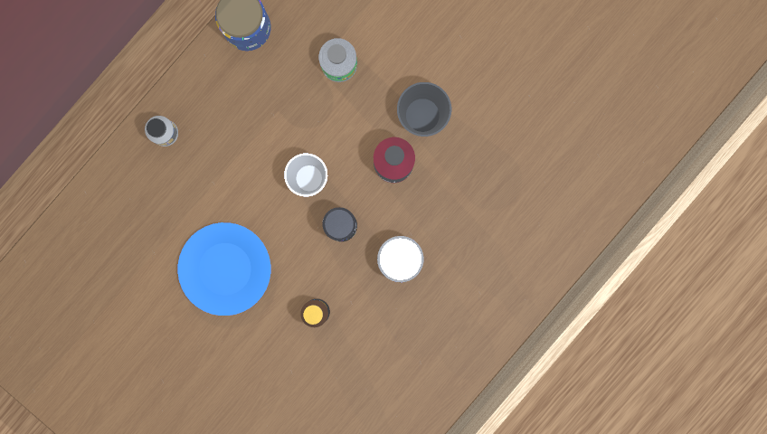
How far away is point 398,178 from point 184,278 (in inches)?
15.91

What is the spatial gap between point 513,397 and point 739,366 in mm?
1065

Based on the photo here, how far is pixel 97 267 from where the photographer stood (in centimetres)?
241.4

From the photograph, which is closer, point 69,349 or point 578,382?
point 69,349

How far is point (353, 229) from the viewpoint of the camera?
228.3 cm

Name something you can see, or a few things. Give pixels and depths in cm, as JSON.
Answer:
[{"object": "plate", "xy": [223, 268], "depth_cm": 241.0}, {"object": "bottle", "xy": [161, 131], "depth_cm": 232.3}]

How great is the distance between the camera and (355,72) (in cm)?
242.2

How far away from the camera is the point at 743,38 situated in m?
2.425

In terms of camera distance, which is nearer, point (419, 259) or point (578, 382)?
point (419, 259)

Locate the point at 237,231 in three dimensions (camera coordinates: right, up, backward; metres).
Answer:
(-0.242, -0.025, -2.403)

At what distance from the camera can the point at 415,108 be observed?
2.417m

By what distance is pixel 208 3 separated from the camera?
10.424ft

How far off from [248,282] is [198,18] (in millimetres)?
959

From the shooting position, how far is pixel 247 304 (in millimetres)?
2398

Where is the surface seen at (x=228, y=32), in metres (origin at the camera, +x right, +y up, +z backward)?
(-0.244, 0.291, -2.282)

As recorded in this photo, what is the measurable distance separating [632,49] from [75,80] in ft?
4.032

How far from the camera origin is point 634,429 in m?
3.151

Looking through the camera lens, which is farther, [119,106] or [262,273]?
[119,106]
